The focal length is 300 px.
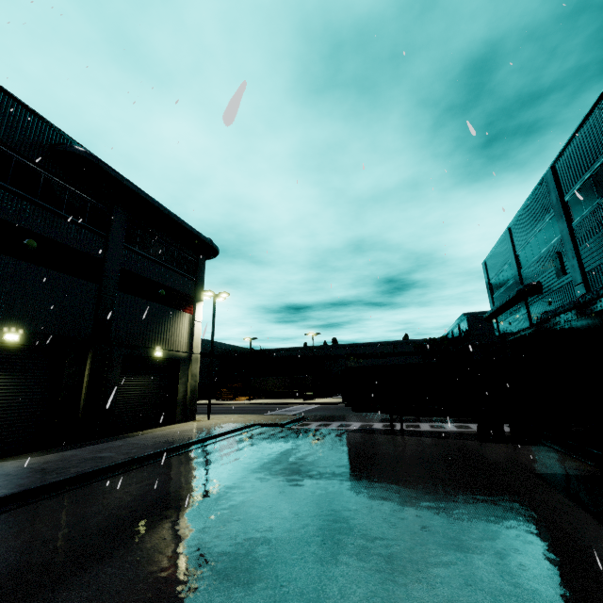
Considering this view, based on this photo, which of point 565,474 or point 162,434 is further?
point 162,434

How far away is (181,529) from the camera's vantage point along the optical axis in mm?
5988

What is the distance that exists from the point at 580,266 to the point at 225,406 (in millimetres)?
38630

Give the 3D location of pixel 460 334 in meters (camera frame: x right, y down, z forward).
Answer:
(37.35, 7.65, 70.94)

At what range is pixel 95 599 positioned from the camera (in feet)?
13.4

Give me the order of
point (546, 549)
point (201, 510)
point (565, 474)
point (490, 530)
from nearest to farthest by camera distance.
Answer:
point (546, 549)
point (490, 530)
point (201, 510)
point (565, 474)

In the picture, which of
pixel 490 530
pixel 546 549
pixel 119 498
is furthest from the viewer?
pixel 119 498

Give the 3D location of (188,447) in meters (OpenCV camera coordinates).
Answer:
(-5.14, 6.64, 13.76)

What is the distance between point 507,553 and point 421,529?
1.39 metres

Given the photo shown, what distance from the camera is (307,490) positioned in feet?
26.3

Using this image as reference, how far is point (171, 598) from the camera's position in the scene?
4051 millimetres

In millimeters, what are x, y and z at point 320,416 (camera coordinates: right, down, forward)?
(1614, 9642, 25188)

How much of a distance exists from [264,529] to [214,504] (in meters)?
1.95

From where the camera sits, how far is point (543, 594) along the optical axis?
395 cm

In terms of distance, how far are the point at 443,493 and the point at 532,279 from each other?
21.7 m

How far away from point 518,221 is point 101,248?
1167 inches

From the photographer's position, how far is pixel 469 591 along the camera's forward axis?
4.04m

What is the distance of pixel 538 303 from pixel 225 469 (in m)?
24.2

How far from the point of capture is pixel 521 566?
4.53m

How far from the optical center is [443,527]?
581 centimetres

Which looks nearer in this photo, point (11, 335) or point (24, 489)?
point (24, 489)

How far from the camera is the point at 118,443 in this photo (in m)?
14.1

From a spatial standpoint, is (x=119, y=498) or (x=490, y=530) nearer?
(x=490, y=530)
